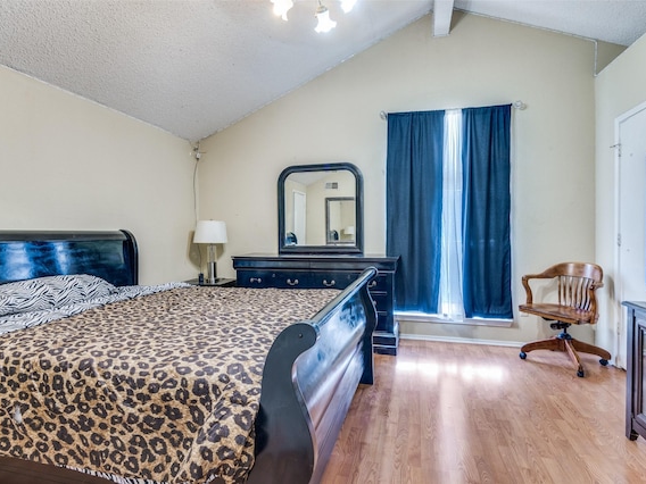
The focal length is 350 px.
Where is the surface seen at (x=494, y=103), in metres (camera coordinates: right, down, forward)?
(1.70, -1.37, 3.38)

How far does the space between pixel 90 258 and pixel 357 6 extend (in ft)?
10.0

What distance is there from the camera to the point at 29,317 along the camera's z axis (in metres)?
1.88

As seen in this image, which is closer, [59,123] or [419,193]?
[59,123]

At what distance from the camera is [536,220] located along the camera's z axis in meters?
3.33

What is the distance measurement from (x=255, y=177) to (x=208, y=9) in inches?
72.5

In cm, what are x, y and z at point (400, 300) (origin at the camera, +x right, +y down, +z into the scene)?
(83, 62, 363)

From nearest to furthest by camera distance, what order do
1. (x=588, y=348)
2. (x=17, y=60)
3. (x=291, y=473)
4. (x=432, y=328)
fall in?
(x=291, y=473) → (x=17, y=60) → (x=588, y=348) → (x=432, y=328)

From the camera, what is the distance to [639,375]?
5.78ft

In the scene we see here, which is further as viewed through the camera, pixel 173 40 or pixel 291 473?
pixel 173 40

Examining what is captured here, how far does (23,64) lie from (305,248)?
2.70 m

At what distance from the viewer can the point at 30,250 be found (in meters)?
2.41

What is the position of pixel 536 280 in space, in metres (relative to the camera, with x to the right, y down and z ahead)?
(2.12, 0.38, 3.36)

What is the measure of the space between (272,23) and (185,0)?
0.73 m

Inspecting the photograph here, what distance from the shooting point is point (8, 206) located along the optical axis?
241cm

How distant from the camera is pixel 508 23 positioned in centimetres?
335

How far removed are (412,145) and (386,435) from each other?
2693 millimetres

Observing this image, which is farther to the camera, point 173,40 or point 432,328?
point 432,328

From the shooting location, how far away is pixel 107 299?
92.6 inches

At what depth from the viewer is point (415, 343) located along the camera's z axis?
355 cm

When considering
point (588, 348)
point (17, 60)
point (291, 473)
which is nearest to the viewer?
point (291, 473)

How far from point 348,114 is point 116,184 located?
2.40m

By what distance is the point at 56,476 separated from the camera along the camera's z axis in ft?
4.58
